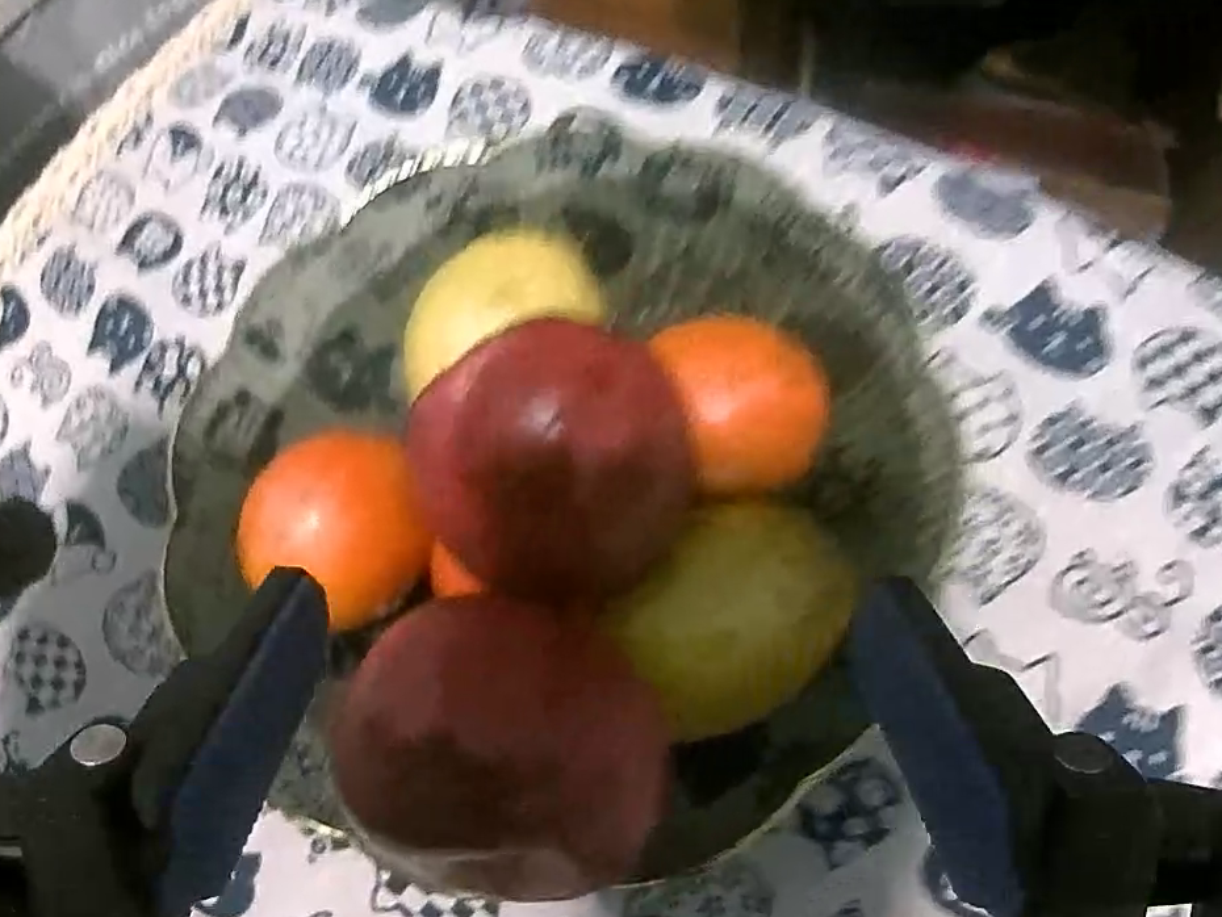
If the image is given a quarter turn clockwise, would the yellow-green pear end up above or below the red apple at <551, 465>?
Below
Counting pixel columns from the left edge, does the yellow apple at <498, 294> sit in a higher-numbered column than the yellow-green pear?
No
